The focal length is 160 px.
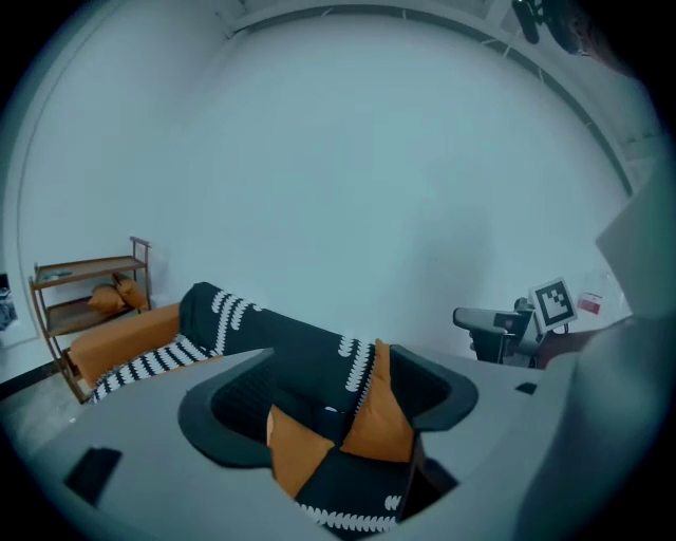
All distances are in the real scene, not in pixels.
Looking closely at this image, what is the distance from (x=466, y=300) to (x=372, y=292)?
0.366 meters

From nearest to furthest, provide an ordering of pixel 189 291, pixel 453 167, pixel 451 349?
pixel 453 167
pixel 451 349
pixel 189 291

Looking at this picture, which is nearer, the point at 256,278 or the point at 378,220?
the point at 378,220

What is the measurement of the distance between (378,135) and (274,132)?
0.442m

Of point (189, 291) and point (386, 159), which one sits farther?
point (189, 291)

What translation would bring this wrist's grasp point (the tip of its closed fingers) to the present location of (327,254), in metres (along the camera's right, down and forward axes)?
(-0.033, -0.115, 0.454)

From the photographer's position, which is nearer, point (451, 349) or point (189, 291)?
point (451, 349)

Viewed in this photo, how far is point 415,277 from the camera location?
0.520 meters

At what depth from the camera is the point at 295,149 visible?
535 millimetres

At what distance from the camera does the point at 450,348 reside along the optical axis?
521 mm

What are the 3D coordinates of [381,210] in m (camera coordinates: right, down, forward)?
(0.161, -0.208, 0.514)

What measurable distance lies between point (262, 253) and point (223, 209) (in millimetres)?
306

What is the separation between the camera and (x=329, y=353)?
53.8 cm

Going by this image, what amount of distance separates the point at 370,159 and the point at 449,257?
44.9cm

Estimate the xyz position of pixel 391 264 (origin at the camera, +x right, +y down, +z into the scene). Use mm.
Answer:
(194, -23, 530)

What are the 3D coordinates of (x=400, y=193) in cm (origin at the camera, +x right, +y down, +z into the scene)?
(22.7, -26.8, 49.5)

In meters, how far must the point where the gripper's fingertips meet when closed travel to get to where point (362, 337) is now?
0.516

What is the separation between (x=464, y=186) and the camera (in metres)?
0.447

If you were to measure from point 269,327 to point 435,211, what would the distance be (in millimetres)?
742

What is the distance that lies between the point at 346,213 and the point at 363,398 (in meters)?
0.676

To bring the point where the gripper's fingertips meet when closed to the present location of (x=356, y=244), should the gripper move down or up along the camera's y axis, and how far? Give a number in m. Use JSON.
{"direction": "up", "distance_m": 0.146}

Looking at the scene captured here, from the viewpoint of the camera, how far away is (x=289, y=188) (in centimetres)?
55.9

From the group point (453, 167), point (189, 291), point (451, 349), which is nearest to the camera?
point (453, 167)

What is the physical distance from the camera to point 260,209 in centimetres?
59.0

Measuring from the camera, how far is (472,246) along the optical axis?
469mm

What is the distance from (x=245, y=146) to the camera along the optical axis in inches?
22.32

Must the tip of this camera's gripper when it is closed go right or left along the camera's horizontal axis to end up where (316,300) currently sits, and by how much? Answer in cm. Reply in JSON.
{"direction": "left", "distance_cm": 7.8}
